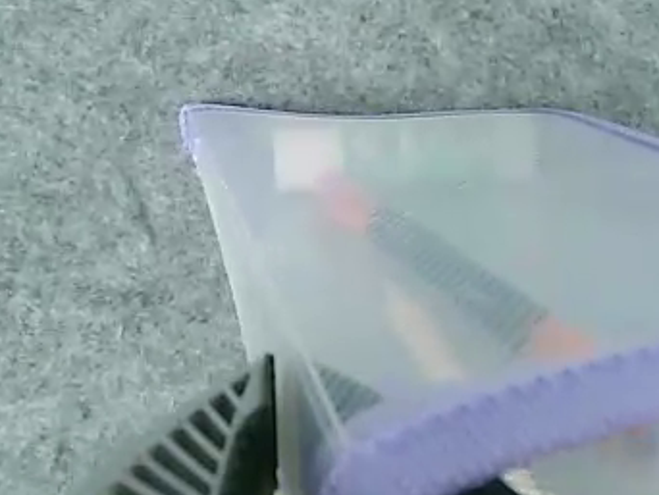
Query: At what distance from the camera does pixel (78, 176) appear, in cm? Roughly is fine. Just the number.
Result: 28
Query: At what distance from the camera does pixel (72, 72) appear, in cm? Roughly is fine. Just the number.
Result: 28
Query: At what distance from the camera does pixel (199, 488) appear, in cm? Roughly is fine. Just the number.
Result: 10
